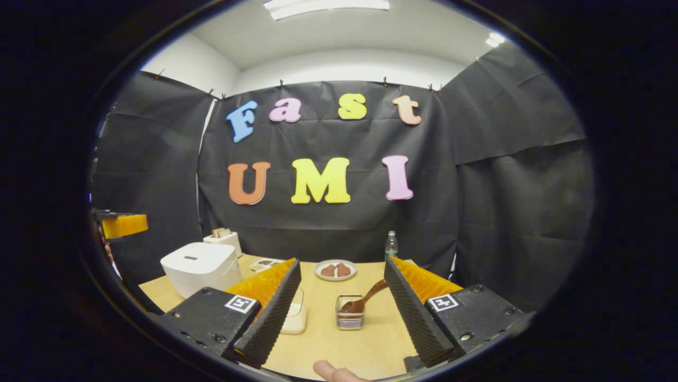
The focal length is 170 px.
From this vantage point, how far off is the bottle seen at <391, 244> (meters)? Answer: The depth is 0.726 meters.
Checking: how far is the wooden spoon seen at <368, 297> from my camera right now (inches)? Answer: Depth: 14.0 inches.
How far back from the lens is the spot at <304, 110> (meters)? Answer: I'd estimate 1.026 meters.
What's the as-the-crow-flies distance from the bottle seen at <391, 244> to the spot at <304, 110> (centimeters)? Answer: Approximately 108.2 centimeters.
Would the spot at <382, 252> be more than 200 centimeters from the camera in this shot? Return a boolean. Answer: false
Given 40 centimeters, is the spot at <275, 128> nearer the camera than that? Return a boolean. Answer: false
